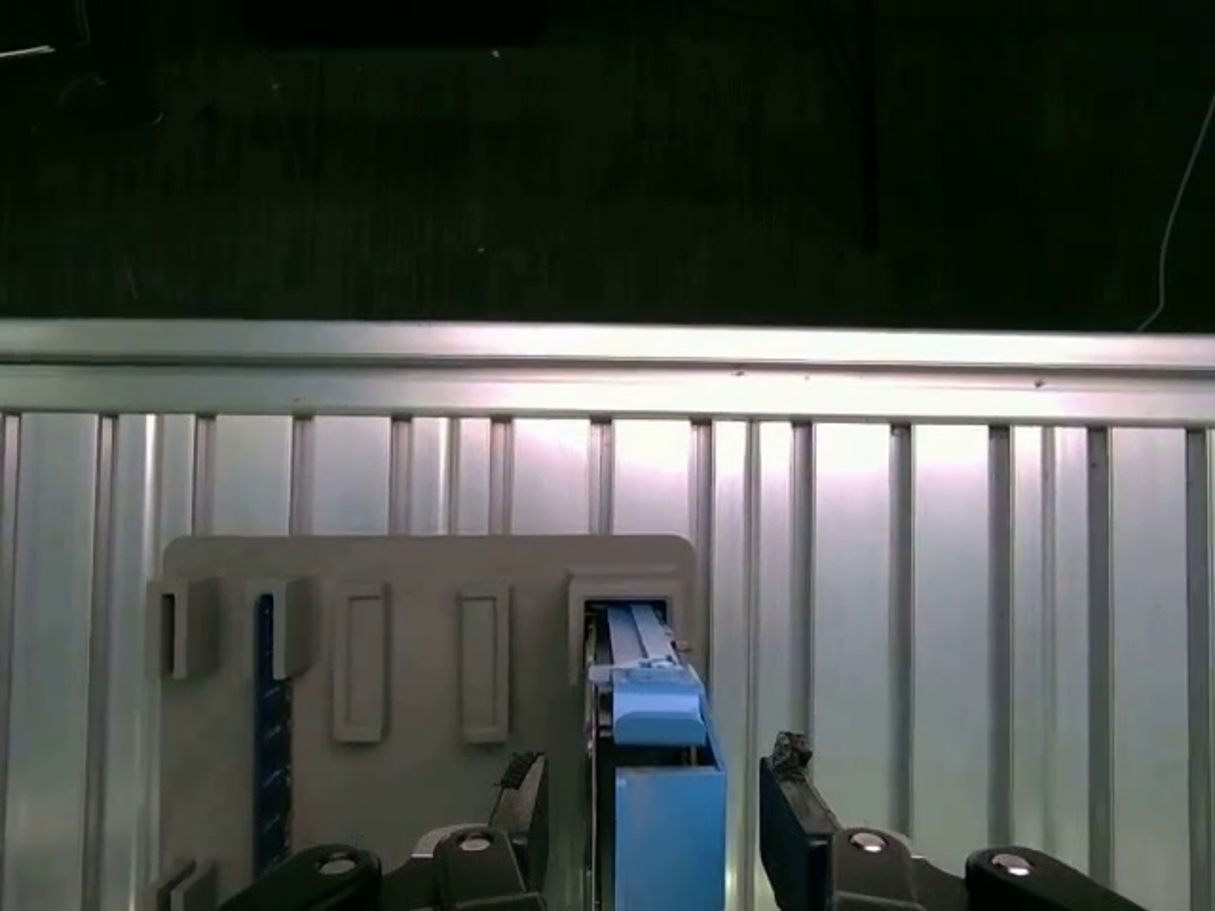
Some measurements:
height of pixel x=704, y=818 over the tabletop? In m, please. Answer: 0.157
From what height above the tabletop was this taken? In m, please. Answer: 0.296
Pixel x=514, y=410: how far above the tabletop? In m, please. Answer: 0.000
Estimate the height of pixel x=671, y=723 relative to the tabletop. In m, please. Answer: 0.160
